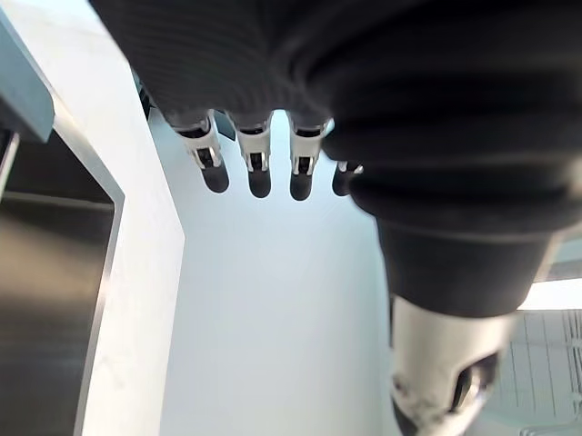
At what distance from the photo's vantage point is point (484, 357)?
68 mm

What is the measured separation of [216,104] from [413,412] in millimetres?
107

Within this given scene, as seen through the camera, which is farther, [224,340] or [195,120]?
[224,340]

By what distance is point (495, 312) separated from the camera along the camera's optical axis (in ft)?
0.206

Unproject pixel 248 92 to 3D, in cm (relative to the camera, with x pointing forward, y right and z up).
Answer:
(8.1, -1.5, 3.8)

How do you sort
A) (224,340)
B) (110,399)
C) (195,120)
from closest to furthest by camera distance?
(195,120)
(110,399)
(224,340)

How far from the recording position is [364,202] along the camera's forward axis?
7.1 centimetres

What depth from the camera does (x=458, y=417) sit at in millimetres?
76

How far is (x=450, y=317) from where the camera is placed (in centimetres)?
6.4

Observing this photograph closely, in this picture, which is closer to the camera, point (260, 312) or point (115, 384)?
point (115, 384)

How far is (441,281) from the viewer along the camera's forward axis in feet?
0.204

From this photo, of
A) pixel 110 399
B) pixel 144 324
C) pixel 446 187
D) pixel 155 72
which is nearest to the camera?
pixel 446 187

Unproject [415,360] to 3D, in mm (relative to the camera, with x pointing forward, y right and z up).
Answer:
(72, 30, -36)

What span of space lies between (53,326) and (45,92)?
20.5 cm

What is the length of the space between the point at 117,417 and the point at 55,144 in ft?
1.746

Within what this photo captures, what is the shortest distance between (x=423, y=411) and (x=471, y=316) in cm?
3.1

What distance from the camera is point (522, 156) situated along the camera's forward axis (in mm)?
49

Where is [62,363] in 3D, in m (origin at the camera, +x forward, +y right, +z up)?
(0.233, -0.203, -0.122)

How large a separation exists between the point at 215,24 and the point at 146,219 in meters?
0.583

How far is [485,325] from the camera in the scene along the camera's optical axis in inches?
2.52

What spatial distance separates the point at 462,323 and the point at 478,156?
0.126 ft

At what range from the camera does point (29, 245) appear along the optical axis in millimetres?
207

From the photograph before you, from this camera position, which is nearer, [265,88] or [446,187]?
[446,187]
